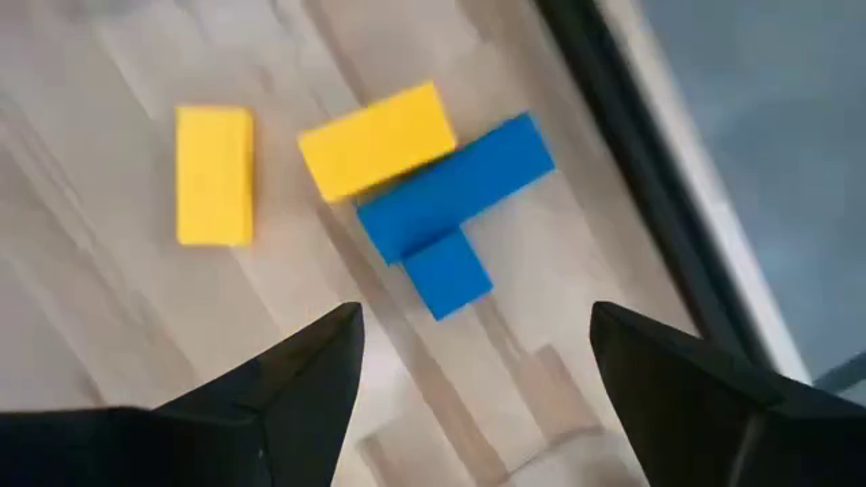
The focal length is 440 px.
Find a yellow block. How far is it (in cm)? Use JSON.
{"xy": [376, 140], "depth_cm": 18.3}
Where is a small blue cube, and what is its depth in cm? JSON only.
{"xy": [445, 275], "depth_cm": 19.0}
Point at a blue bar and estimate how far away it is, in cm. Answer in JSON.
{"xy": [459, 183], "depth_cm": 19.9}
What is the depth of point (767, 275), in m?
0.23
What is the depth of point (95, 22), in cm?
19.7
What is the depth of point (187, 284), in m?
0.21
